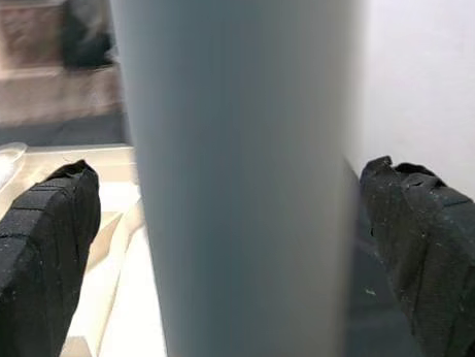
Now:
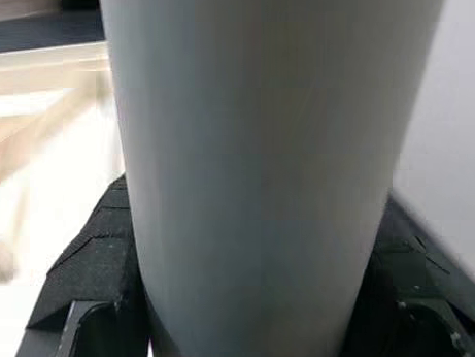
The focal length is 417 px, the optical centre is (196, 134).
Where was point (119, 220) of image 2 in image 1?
on the gripper
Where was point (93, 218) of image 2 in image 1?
on the gripper
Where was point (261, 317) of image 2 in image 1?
out of view
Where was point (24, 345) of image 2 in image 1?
on the gripper
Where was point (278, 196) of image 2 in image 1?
out of view
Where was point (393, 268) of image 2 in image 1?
on the gripper
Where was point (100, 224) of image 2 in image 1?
on the gripper
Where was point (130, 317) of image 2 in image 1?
on the gripper
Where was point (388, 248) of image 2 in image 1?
on the gripper
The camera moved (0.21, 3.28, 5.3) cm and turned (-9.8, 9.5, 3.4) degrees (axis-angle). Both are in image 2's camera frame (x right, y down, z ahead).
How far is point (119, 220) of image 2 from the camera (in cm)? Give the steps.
In image 1: it moves with the camera, so can't triangulate
Estimated depth ≈ 7.2 cm
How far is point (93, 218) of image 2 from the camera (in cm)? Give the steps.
In image 1: it moves with the camera, so can't triangulate
Estimated depth ≈ 7.3 cm
